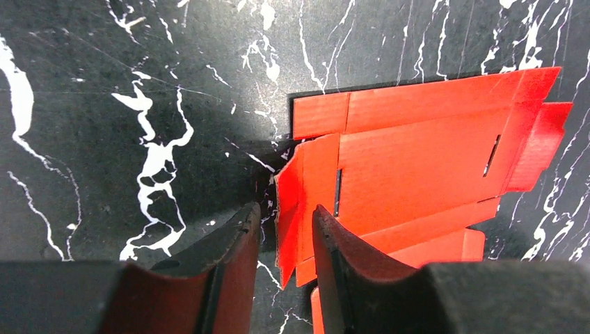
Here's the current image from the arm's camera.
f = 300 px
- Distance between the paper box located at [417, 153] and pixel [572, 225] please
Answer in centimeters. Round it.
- 28 cm
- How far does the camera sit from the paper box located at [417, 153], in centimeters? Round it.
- 18 cm
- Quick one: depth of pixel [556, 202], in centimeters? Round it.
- 28 cm
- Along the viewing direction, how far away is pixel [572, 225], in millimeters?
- 320 mm
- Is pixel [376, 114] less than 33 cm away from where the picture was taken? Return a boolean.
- true
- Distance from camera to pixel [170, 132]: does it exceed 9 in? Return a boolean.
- false
